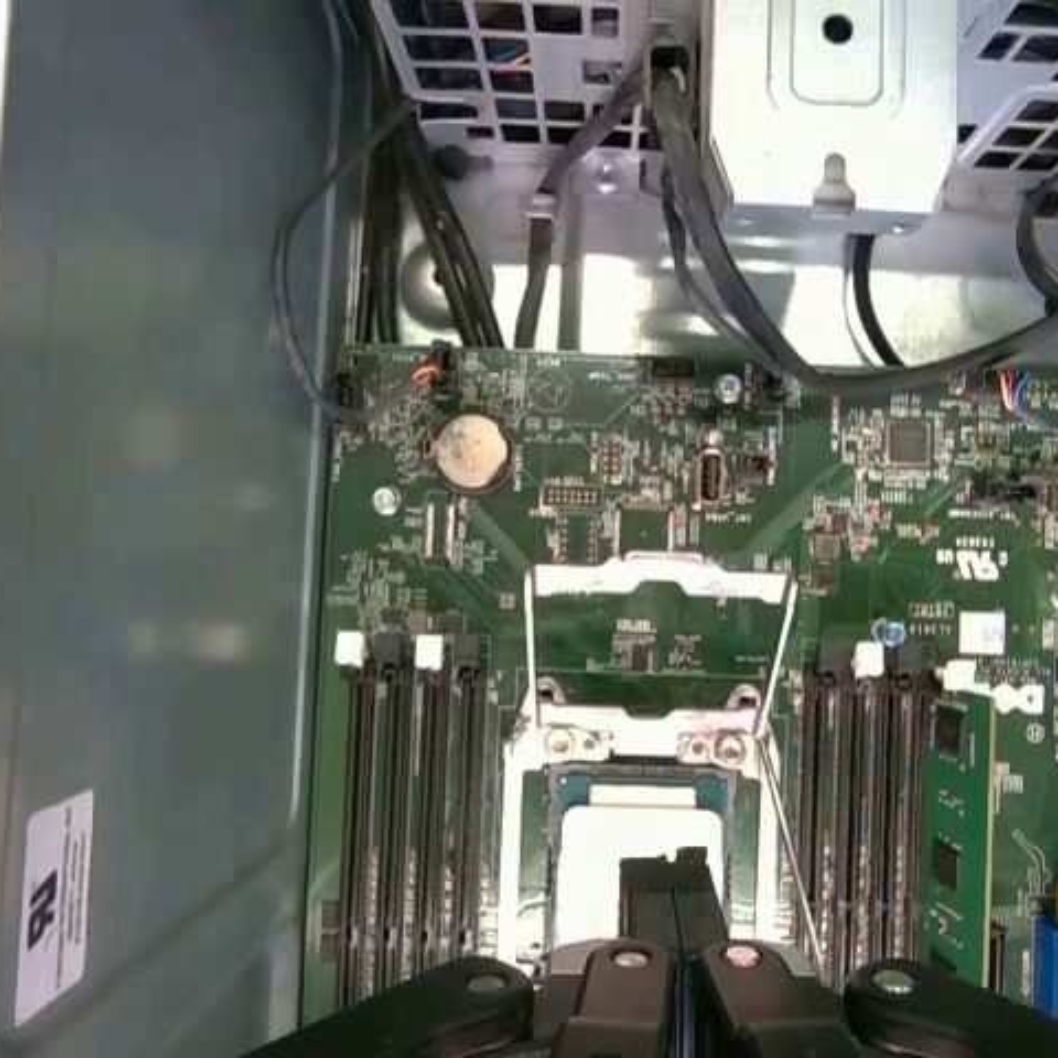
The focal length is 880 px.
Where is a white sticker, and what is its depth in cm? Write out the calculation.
Pixel: (60, 832)
Endpoints: (49, 1003), (61, 803)
Span in the image = sqrt((61 - 49)**2 + (1003 - 803)**2) = 200 px
Actual span ~ 3.0 cm
Distance from the camera = focal length * actual span / span in the image = 880 * 3.0 / 200 = 13.2 cm
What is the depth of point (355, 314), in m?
0.26
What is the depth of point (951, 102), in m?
0.17
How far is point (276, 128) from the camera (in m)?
0.20
